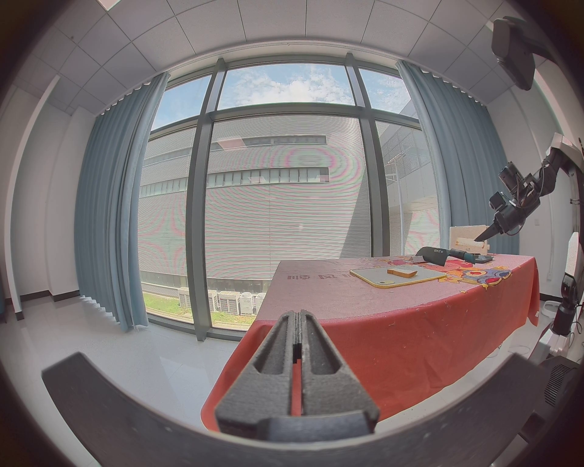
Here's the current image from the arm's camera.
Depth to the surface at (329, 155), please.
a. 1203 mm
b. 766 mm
a
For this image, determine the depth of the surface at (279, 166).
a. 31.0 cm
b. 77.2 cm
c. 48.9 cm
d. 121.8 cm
d
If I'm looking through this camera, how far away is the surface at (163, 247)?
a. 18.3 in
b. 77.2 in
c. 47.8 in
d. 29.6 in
c
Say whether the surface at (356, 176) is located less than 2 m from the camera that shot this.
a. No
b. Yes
b
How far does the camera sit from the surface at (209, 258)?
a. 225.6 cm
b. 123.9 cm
b
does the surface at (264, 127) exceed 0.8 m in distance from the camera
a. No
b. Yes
b
